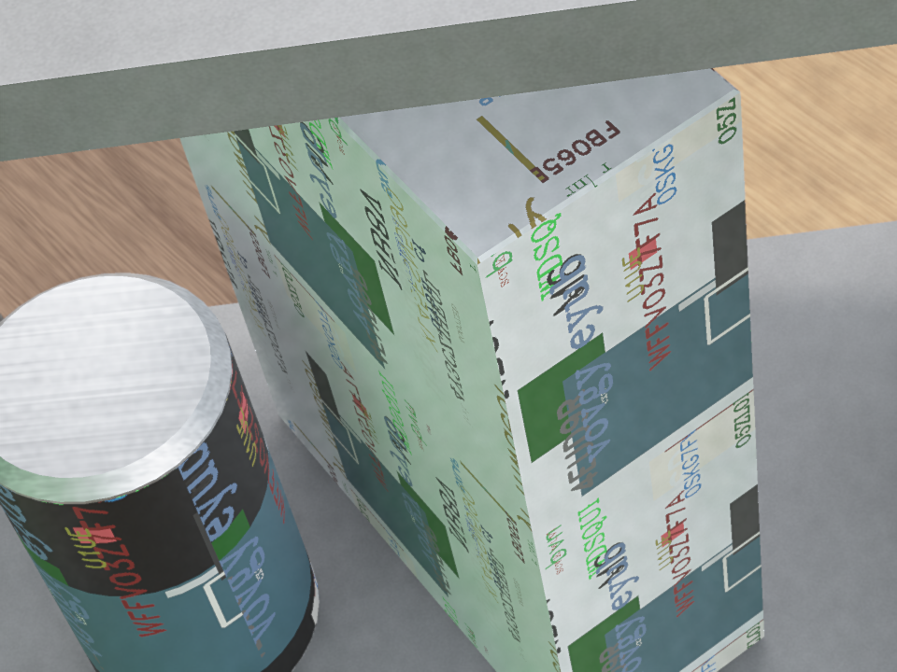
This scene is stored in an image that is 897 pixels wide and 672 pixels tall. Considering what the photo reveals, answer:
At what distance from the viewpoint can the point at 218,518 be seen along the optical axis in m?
0.532

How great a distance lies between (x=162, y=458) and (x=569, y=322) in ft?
0.393

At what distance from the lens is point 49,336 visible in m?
0.529

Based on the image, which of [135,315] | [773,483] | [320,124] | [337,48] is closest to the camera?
[337,48]

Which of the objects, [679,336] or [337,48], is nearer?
[337,48]

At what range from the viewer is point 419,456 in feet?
1.737

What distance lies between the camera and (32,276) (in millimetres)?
1115

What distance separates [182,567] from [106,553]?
0.069ft

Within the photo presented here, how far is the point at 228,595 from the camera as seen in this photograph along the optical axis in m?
0.555

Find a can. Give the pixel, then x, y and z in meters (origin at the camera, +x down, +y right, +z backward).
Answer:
(149,483), at (0.034, -0.069, -0.506)

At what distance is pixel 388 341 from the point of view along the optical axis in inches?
19.32

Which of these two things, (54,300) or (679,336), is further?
(54,300)

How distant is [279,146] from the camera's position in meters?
0.474

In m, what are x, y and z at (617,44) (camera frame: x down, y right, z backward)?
(-0.044, 0.025, -0.333)

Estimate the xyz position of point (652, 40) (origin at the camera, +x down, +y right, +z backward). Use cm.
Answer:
(-4.5, 3.1, -33.3)

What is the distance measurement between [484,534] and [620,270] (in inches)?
4.21

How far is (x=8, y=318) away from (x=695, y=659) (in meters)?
0.196

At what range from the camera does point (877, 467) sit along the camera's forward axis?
0.619 m
